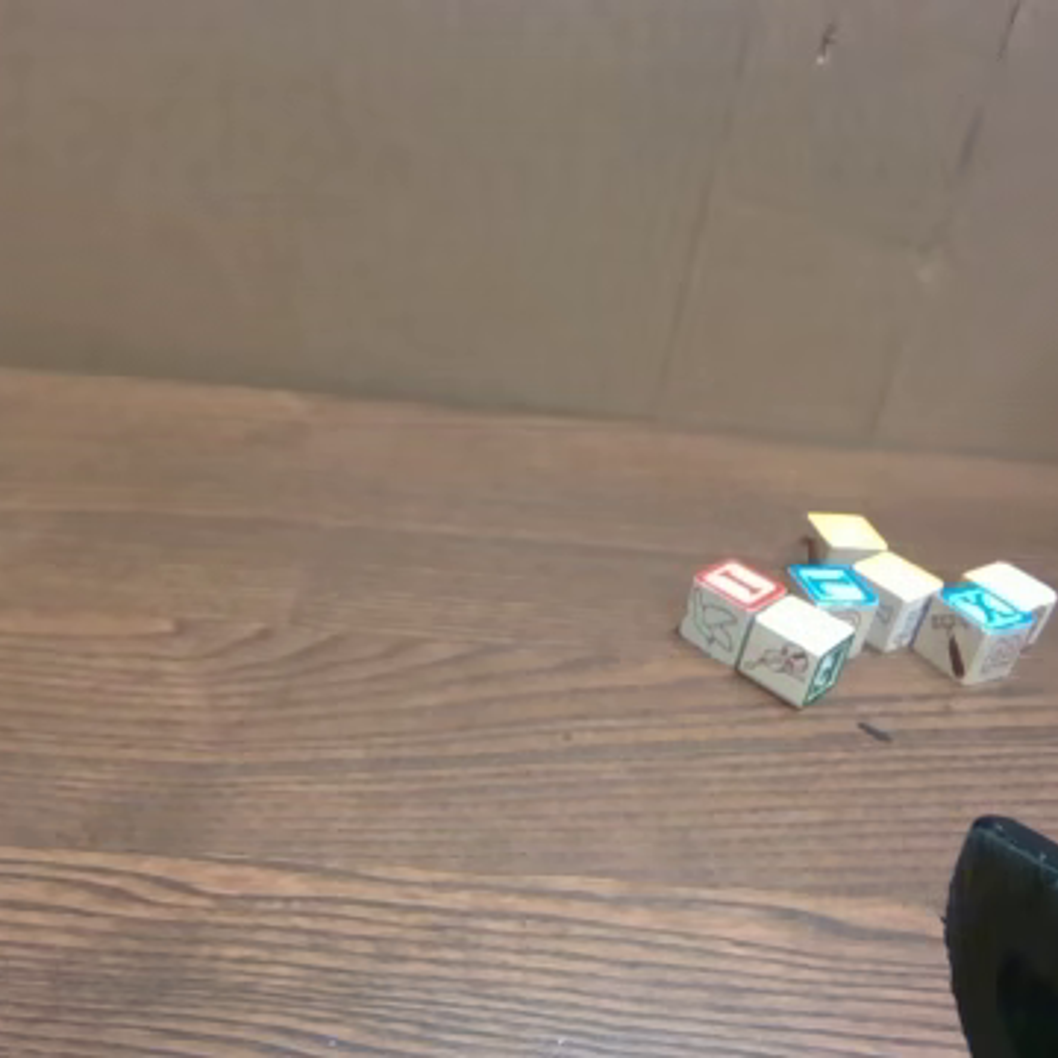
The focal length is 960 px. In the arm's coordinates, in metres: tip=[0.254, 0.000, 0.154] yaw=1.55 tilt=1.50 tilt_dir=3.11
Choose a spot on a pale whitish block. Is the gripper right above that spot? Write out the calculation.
Pale whitish block: pixel (794, 656)
Spot straight below the gripper: below the image
Offset right in the image ≈ 0.160 m
Offset up in the image ≈ 0.238 m
Image right, in the arm's axes = (cos(yaw), sin(yaw)) = (cos(1.55), sin(1.55)) = (0.021, 1.000)
Image up, in the arm's axes = (-sin(yaw), cos(yaw)) = (-1.000, 0.021)
Move = offset right · image right + offset up · image up = 0.160 · (0.021, 1.000) + 0.238 · (-1.000, 0.021) = (-0.235, 0.165) m
New position = tip + move = (0.254, 0.000) + (-0.235, 0.165) = (0.019, 0.165) m
Length of the move = √((-0.235)² + 0.165²) = 0.287 m
Lined up (within 0.02 m)? 0.287 ≥ 0.02, so no
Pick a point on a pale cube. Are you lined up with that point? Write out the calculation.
Pale cube: pixel (736, 589)
Spot straight below the gripper: below the image
Offset right in the image ≈ 0.143 m
Offset up in the image ≈ 0.274 m
Image right, in the arm's axes = (cos(yaw), sin(yaw)) = (cos(1.55), sin(1.55)) = (0.021, 1.000)
Image up, in the arm's axes = (-sin(yaw), cos(yaw)) = (-1.000, 0.021)
Move = offset right · image right + offset up · image up = 0.143 · (0.021, 1.000) + 0.274 · (-1.000, 0.021) = (-0.271, 0.149) m
New position = tip + move = (0.254, 0.000) + (-0.271, 0.149) = (-0.017, 0.149) m
Length of the move = √((-0.271)² + 0.149²) = 0.309 m
Lined up (within 0.02 m)? 0.309 ≥ 0.02, so no
